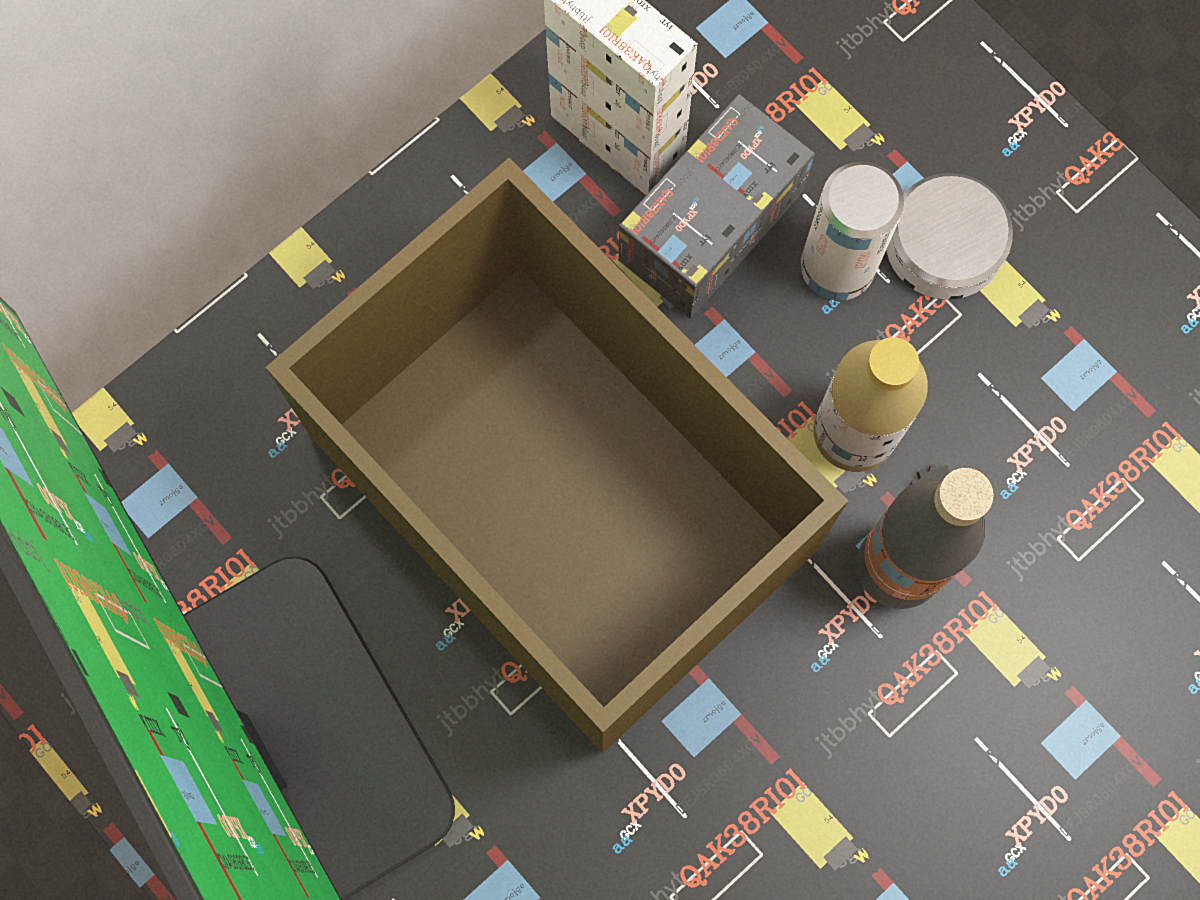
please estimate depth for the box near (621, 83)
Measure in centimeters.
The depth is 115.3 cm.
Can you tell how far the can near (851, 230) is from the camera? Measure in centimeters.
Roughly 114.9 cm.
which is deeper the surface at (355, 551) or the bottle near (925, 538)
It would be the surface at (355, 551).
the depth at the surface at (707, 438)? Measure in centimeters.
The camera is 119.7 cm from the surface at (707, 438).
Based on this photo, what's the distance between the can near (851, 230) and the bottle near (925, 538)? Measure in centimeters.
Somewhere around 21.3 cm.
